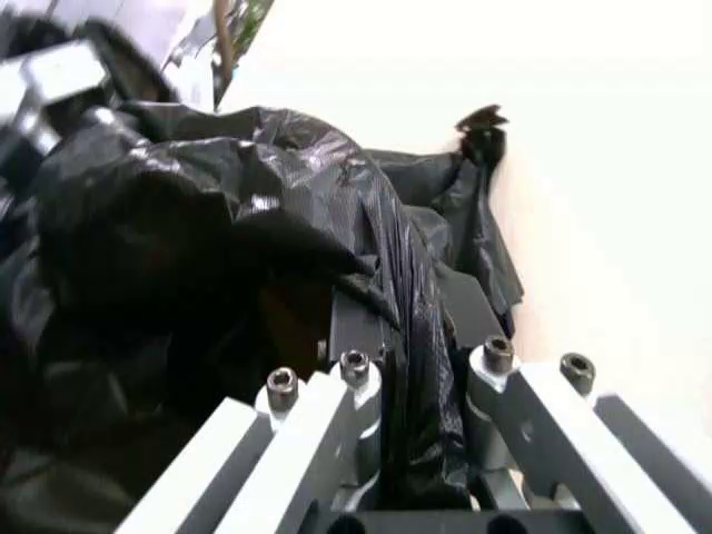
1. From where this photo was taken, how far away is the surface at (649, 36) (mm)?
445 millimeters from the camera.
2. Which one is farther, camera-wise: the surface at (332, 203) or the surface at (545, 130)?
The surface at (545, 130) is farther.
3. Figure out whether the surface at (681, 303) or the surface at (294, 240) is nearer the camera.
The surface at (294, 240) is nearer the lens.
